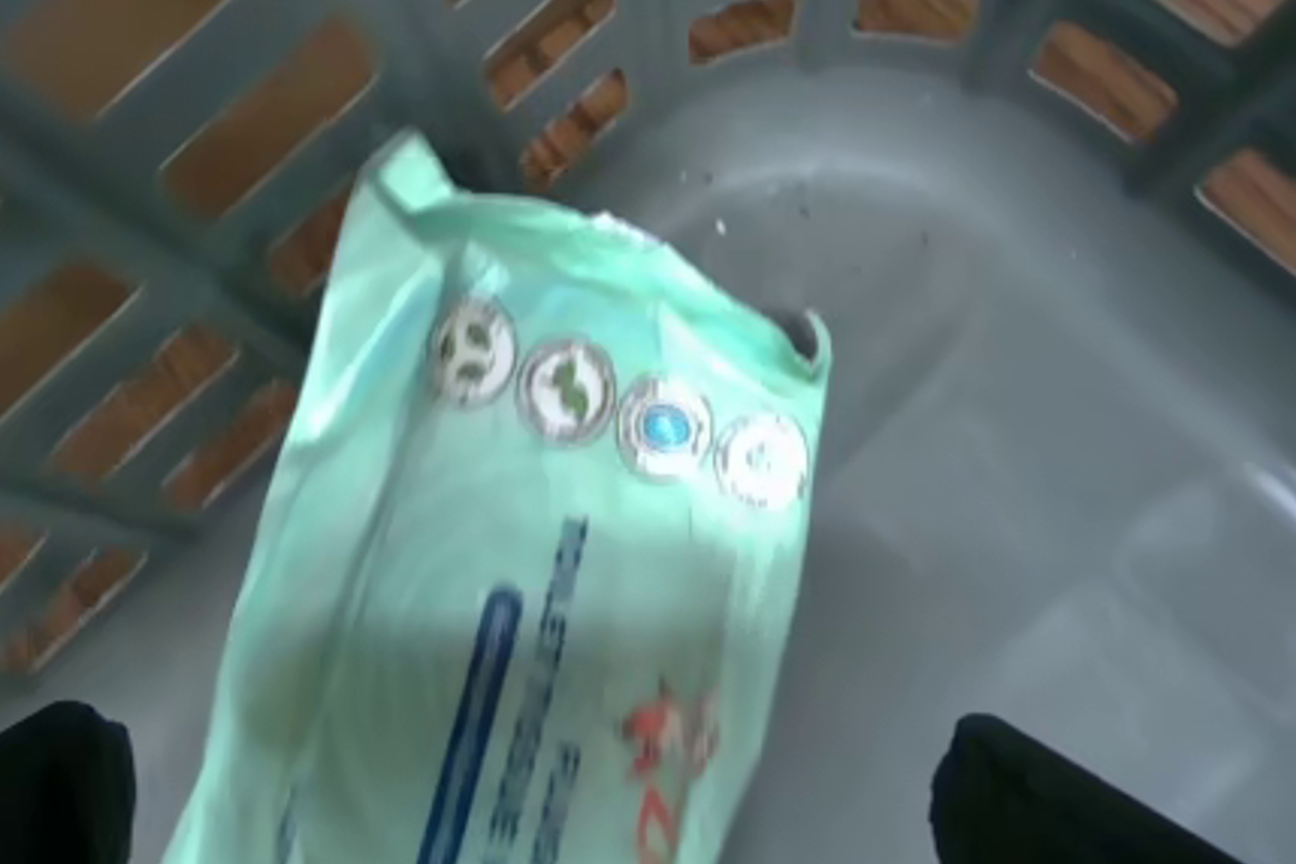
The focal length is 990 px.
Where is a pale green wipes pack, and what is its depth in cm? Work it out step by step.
Pixel: (515, 602)
Edge pixels: (258, 539), (772, 688)
Span in the image = sqrt((772 - 258)**2 + (688 - 539)**2) = 535 px
True span ~ 7.3 cm
Distance from the camera = focal length * true span / span in the image = 990 * 7.3 / 535 = 13.5 cm
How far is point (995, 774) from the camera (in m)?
0.09
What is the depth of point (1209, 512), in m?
0.15
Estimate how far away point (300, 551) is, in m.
0.12
